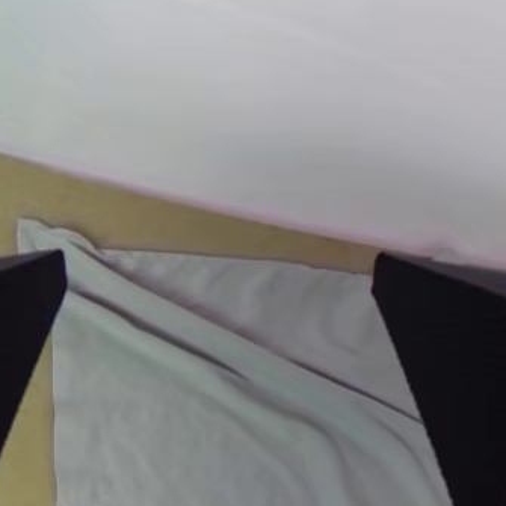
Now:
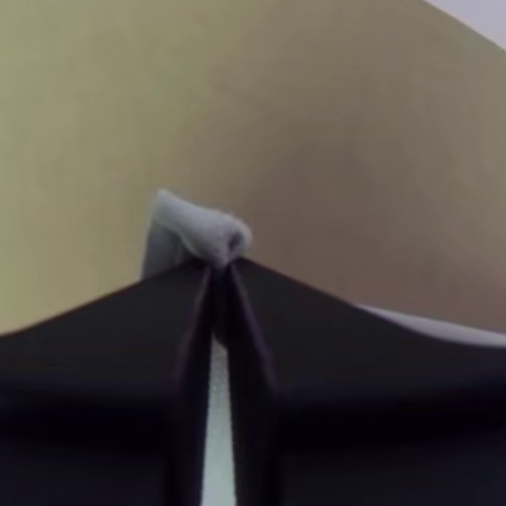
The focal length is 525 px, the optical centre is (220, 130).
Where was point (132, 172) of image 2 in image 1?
hidden
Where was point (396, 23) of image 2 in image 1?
[174, 230]
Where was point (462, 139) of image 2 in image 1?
[220, 289]
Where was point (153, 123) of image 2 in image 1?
hidden
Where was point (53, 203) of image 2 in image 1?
hidden
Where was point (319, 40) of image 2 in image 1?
[123, 252]
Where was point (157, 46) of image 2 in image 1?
hidden
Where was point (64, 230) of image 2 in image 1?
hidden
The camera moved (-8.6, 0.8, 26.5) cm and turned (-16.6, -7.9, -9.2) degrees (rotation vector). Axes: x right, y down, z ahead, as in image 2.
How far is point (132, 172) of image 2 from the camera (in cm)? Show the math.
In image 1: hidden, so can't triangulate
Depth ≈ 20.6 cm
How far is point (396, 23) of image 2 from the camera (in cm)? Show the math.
In image 1: (174, 230)
Lens distortion: too large to triangulate
Depth ≈ 31.4 cm
